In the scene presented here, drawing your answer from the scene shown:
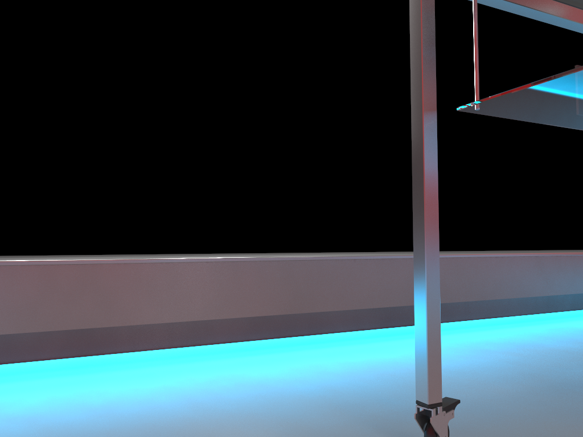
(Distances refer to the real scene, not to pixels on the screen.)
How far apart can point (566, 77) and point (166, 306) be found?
95cm

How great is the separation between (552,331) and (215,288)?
1130 mm

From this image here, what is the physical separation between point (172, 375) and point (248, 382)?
0.18m

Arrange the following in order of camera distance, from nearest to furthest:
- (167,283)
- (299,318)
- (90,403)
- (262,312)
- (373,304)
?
(90,403) → (167,283) → (262,312) → (373,304) → (299,318)

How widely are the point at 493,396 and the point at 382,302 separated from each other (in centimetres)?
56

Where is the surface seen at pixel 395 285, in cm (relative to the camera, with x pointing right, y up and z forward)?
(31, -20, 151)

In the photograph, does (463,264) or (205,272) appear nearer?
(205,272)

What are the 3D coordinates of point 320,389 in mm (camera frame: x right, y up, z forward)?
(58, -336, 993)

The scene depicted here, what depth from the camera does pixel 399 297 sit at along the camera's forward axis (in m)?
1.51

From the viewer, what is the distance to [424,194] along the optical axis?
2.20 feet

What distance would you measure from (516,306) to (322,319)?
35.3 inches

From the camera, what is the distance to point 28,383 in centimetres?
104

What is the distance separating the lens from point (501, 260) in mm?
1715

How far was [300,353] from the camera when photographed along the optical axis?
1329 mm

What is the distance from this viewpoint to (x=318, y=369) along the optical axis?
116 cm

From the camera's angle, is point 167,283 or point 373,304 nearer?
point 167,283

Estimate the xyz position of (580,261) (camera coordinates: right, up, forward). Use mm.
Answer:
(1088, -162, 1902)

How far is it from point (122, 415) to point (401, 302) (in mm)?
913

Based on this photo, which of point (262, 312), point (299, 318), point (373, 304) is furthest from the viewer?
point (299, 318)

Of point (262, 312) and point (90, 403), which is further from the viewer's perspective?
point (262, 312)

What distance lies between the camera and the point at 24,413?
855 millimetres

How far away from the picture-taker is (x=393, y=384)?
1.02m

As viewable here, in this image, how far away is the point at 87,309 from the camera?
3.69ft
